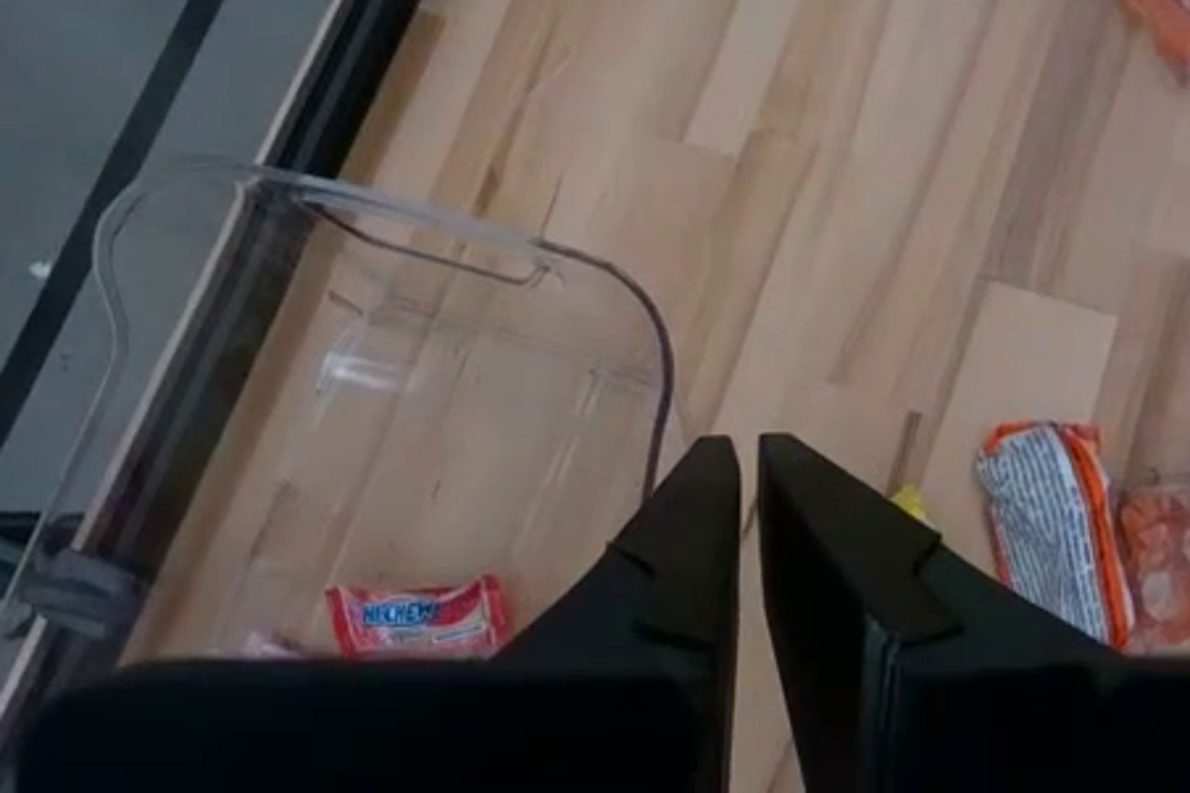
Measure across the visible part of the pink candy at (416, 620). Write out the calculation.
Real span ≈ 6.1 cm
Edge pixels: (330, 627), (503, 613)
Span in pixels = √((503 − 330)² + (627 − 613)²) = 174 px
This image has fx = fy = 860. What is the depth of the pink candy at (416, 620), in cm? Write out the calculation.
Depth = focal length × real span ÷ span in pixels = 860 × 6.1 ÷ 174 = 30.1 cm
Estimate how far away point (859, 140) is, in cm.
30.8
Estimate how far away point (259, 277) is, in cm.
32.9
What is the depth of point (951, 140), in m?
0.302
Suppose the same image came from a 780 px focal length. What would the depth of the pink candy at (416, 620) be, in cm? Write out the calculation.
Depth = focal length × real span ÷ span in pixels = 780 × 6.1 ÷ 174 = 27.3 cm
